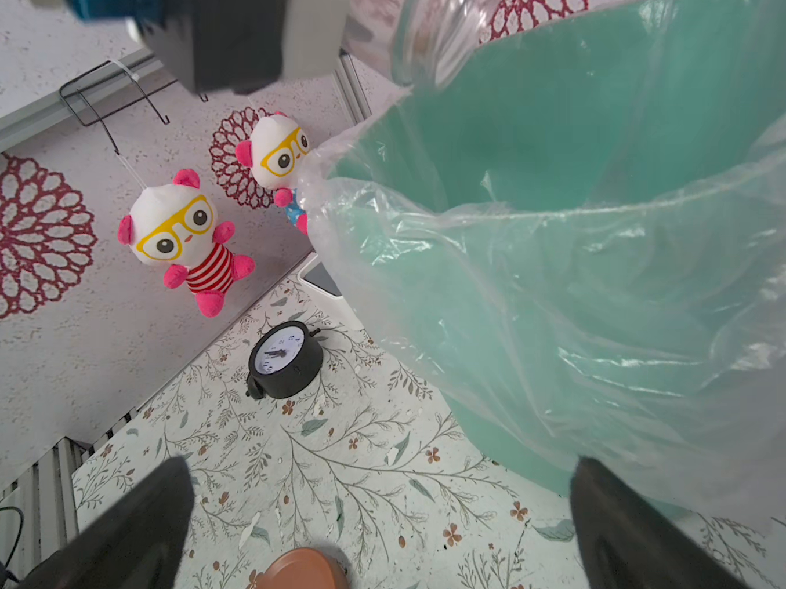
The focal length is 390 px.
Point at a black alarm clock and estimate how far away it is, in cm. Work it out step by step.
Pixel: (284, 363)
Edge pixels: (283, 322), (286, 398)
Size in pixels = √((286 - 283)² + (398 - 322)²) = 76 px
Actual size ≈ 9.4 cm
Distance from the camera = focal length × actual size / size in pixels = 390 × 9.4 / 76 = 48.2 cm
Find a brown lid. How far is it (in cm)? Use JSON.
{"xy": [303, 583], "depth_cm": 30.7}
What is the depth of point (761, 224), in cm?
10.6
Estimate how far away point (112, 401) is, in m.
0.64
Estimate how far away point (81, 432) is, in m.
0.62
